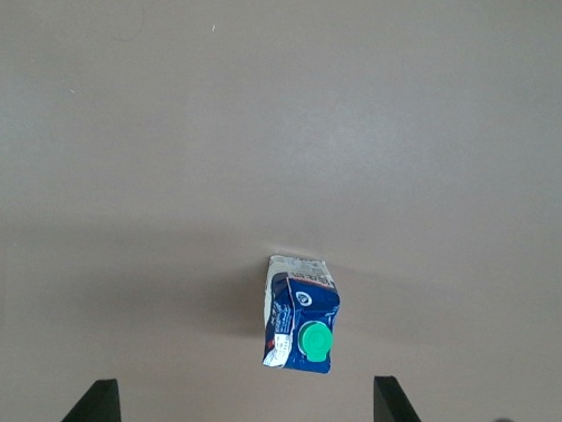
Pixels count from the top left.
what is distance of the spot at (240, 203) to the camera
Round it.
23in
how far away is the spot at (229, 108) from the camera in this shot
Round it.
23in
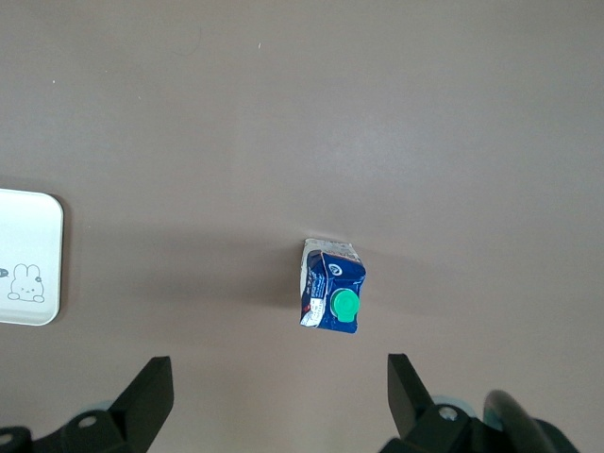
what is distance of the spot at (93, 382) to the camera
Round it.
25in
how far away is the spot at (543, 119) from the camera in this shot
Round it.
23in
